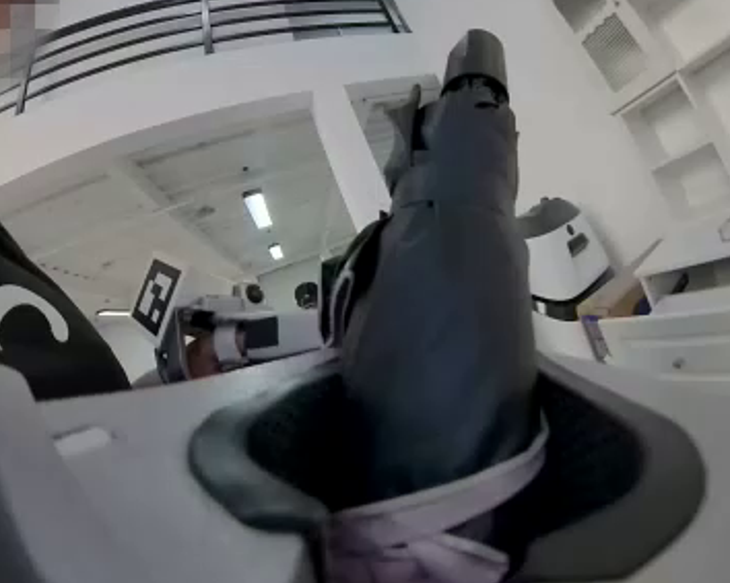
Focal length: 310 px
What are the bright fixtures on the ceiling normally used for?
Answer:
They are normally used to light up the room.
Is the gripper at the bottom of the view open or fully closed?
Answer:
It is not fully closed, as its sides are apart with something dark between them.
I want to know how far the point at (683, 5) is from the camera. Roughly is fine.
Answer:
0.41 metres.
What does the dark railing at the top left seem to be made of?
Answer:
Metal
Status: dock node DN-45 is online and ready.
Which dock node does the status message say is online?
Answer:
The dock node that is online is DN-45.
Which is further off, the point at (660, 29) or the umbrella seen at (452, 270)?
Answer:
The point at (660, 29).
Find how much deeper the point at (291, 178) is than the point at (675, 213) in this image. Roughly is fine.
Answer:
2.66 metres.
